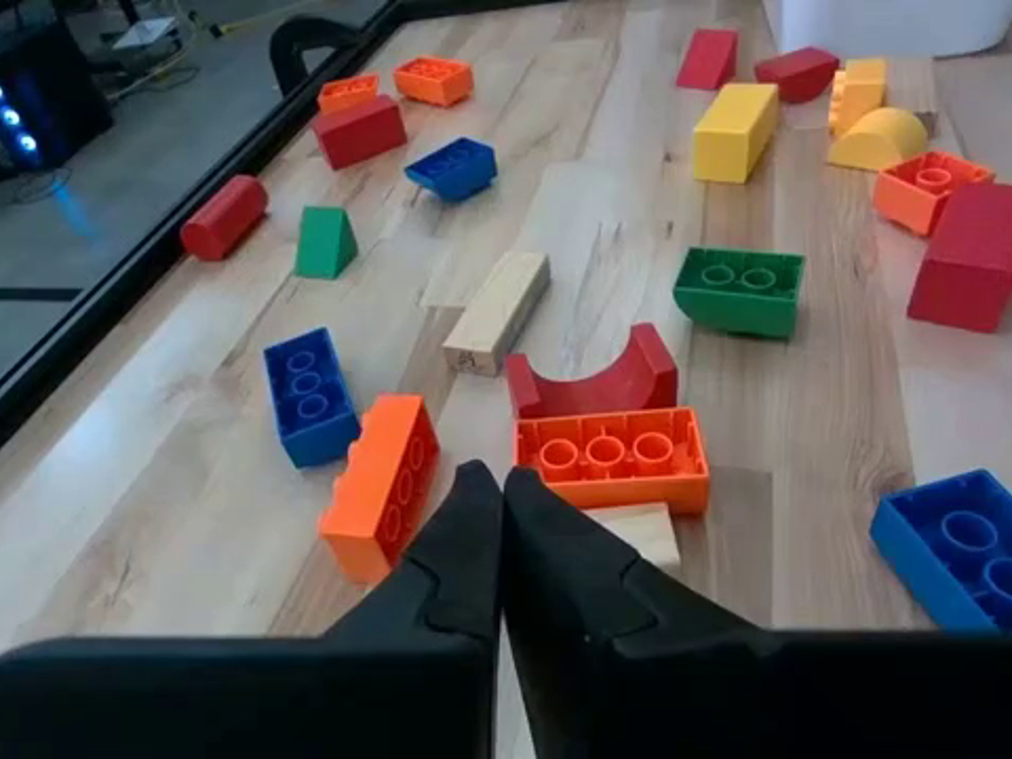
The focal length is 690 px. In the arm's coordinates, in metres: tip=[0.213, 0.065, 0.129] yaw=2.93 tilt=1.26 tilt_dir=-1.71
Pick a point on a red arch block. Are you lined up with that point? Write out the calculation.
Red arch block: pixel (593, 384)
Going straight down, the gripper lands: below the picture
Error right in the picture ≈ 0.035 m
Error up in the picture ≈ 0.146 m
Picture right, in the arm's axes = (cos(yaw), sin(yaw)) = (cos(2.93), sin(2.93)) = (-0.978, 0.210)
Picture up, in the arm's axes = (-sin(yaw), cos(yaw)) = (-0.210, -0.978)
Move = error right × picture right + error up × picture up = 0.035 × (-0.978, 0.210) + 0.146 × (-0.210, -0.978) = (-0.065, -0.135) m
Goal = tip + move = (0.213, 0.065) + (-0.065, -0.135) = (0.148, -0.070) m
Distance to move = √((-0.065)² + (-0.135)²) = 0.150 m
Lined up (within 0.02 m)? 0.150 ≥ 0.02, so no
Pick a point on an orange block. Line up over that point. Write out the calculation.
Orange block: pixel (384, 483)
Going straight down, the gripper lands: below the picture
Error right in the picture ≈ -0.045 m
Error up in the picture ≈ 0.091 m
Picture right, in the arm's axes = (cos(yaw), sin(yaw)) = (cos(2.93), sin(2.93)) = (-0.978, 0.210)
Picture up, in the arm's axes = (-sin(yaw), cos(yaw)) = (-0.210, -0.978)
Move = error right × picture right + error up × picture up = -0.045 × (-0.978, 0.210) + 0.091 × (-0.210, -0.978) = (0.025, -0.098) m
Goal = tip + move = (0.213, 0.065) + (0.025, -0.098) = (0.238, -0.033) m
Distance to move = √(0.025² + (-0.098)²) = 0.101 m
Lined up before the move (within 0.02 m)? 0.101 ≥ 0.02, so no
